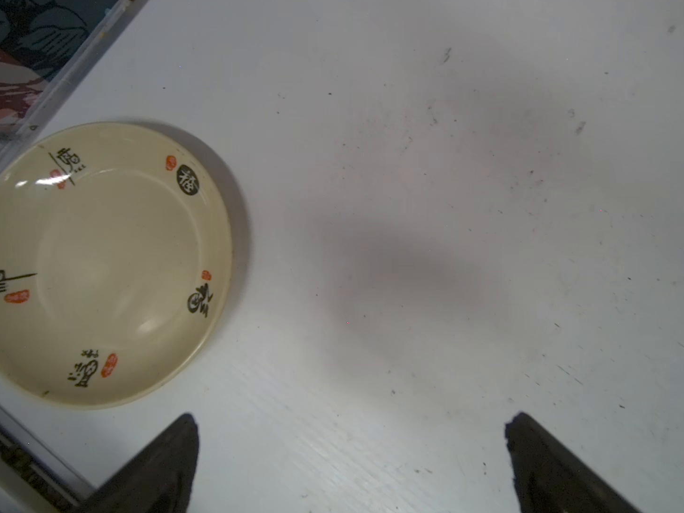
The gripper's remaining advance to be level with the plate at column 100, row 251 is 4.4 in.
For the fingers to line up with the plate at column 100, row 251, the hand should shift 6.1 in to the left.
